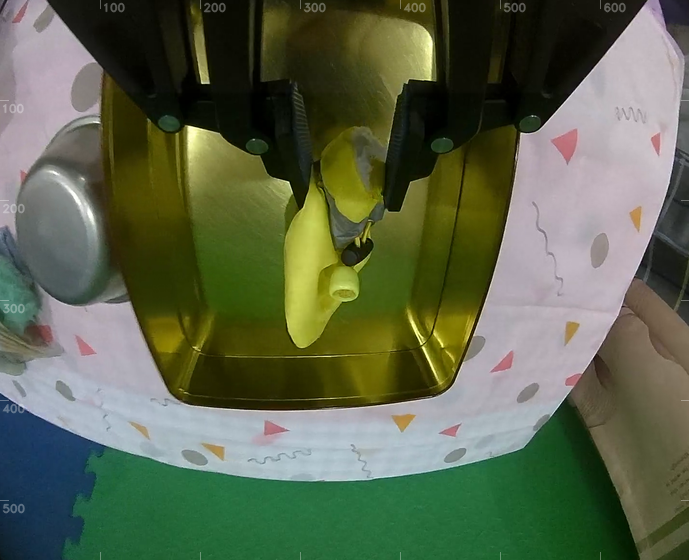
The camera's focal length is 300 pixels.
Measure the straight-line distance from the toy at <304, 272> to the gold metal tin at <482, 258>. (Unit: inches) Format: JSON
{"result_in": 3.5}
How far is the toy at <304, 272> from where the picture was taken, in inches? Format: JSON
{"result_in": 4.4}
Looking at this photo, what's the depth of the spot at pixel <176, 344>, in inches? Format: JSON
{"result_in": 6.2}
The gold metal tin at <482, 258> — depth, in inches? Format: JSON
{"result_in": 5.4}
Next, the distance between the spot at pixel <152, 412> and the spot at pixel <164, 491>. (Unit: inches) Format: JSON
{"result_in": 5.1}
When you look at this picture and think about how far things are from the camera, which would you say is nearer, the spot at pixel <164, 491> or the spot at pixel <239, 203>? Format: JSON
{"result": "spot at pixel <239, 203>"}
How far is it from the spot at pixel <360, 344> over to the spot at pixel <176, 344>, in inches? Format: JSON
{"result_in": 4.8}
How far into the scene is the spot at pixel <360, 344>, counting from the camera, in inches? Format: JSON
{"result_in": 8.0}
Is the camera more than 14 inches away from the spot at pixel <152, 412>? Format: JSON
{"result": false}
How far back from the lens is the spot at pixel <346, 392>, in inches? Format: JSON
{"result_in": 6.8}
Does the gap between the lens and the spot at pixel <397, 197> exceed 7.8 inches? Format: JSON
{"result": false}
